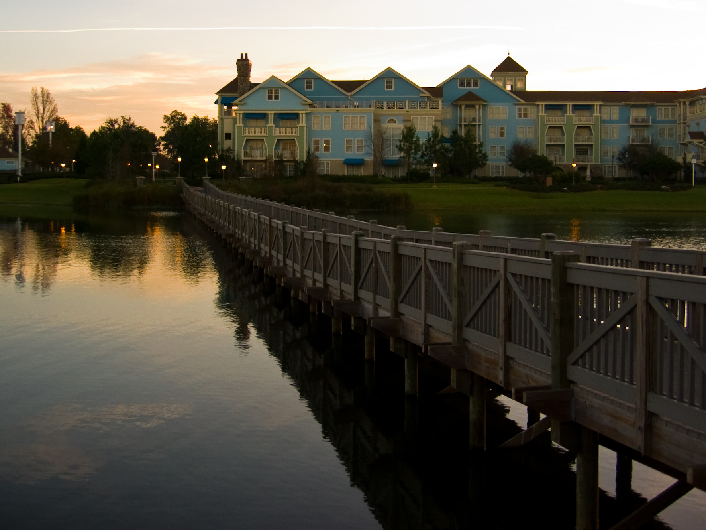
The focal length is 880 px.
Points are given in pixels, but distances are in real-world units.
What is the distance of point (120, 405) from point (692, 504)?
7.91m

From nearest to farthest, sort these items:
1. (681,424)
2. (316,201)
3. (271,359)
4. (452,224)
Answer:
(681,424), (271,359), (452,224), (316,201)

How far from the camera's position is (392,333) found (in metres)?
12.7

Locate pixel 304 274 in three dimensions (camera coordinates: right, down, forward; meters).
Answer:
(-1.07, 0.21, 19.70)

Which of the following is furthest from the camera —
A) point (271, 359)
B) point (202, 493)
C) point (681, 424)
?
point (271, 359)

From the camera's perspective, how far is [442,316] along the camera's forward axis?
36.7 ft

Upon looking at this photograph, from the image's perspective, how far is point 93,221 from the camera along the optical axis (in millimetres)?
58859

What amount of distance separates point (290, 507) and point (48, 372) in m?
7.24

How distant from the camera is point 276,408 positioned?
13.0 meters

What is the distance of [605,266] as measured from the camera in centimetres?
756

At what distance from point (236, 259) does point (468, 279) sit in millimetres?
24903

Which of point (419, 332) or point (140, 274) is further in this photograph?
point (140, 274)

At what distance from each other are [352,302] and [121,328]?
664 cm

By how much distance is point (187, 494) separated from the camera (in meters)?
9.49

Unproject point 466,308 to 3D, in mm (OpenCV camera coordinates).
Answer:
(1335, 515, 10340)

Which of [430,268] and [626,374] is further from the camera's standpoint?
[430,268]

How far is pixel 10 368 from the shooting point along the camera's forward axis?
49.7 feet

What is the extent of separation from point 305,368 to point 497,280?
23.6 ft

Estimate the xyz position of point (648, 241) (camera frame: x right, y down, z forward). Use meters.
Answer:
(3.93, -0.31, 11.75)

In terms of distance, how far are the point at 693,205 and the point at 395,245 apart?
70.1 metres

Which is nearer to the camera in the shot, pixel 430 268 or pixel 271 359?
pixel 430 268

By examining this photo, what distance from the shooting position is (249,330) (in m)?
19.5

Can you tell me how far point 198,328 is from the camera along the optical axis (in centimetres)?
1935
